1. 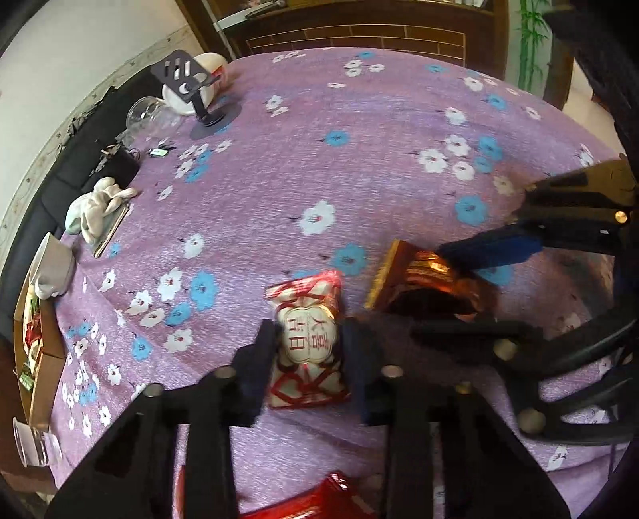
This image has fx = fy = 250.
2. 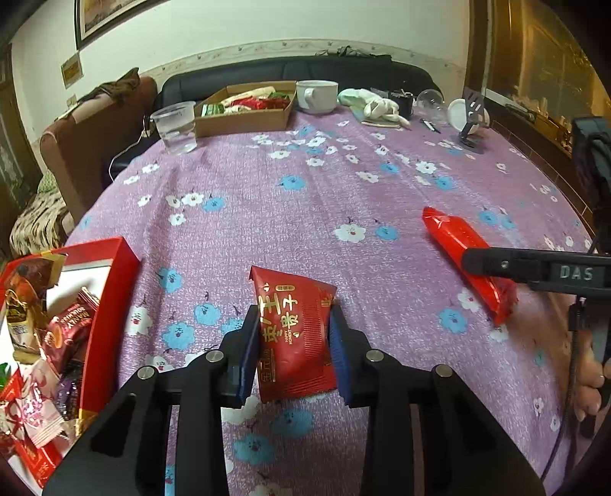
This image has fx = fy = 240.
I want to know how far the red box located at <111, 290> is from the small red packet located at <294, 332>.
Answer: 4.7 inches.
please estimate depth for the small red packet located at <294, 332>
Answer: 4.1 inches.
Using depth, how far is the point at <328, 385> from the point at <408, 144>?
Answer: 13.9 inches.
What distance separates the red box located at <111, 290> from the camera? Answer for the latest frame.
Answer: 4.6 inches.
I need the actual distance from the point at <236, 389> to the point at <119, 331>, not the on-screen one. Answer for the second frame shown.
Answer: 4.2 inches.
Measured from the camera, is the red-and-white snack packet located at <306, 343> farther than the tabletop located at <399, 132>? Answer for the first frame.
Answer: No.
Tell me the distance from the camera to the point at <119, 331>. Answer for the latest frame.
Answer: 4.5 inches.
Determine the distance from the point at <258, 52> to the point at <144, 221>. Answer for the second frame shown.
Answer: 61.8 inches.
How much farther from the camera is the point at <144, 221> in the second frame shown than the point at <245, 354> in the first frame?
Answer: 4.4 inches.
